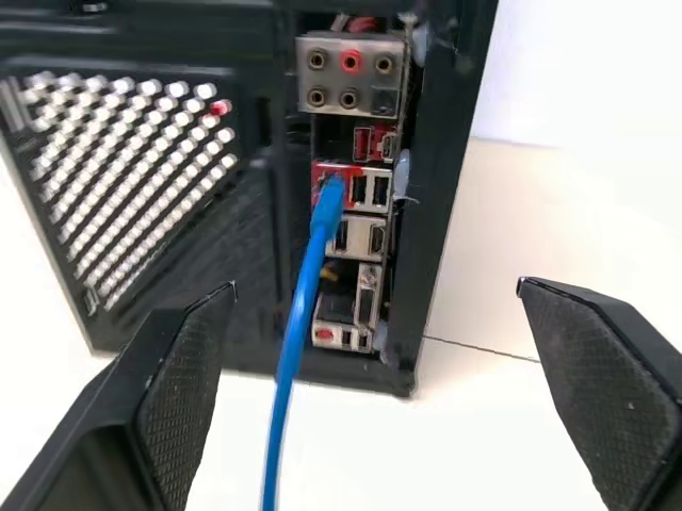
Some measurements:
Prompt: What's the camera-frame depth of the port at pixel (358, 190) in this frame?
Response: Approx. 17.7 cm

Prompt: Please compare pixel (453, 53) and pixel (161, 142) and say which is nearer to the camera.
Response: Pixel (453, 53)

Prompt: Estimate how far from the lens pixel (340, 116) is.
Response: Approx. 16.6 cm

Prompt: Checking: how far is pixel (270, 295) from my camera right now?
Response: Approx. 21.8 cm

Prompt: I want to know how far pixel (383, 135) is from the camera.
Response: Approx. 16.4 cm

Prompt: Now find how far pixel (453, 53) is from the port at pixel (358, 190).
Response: Approx. 6.2 cm

